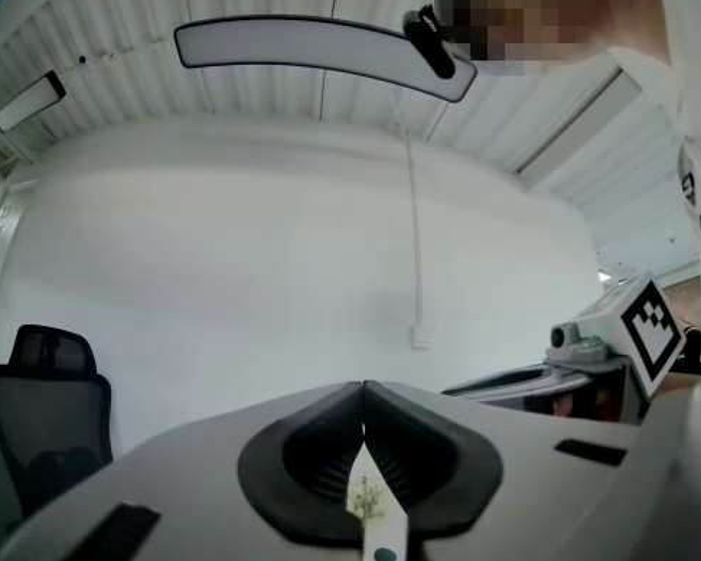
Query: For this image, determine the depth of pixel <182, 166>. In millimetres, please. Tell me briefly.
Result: Depth: 945 mm.
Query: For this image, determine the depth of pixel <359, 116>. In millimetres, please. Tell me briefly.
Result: Depth: 992 mm.
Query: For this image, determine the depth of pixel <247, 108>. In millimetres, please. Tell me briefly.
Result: Depth: 1069 mm.
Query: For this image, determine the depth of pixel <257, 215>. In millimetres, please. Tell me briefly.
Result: Depth: 913 mm.
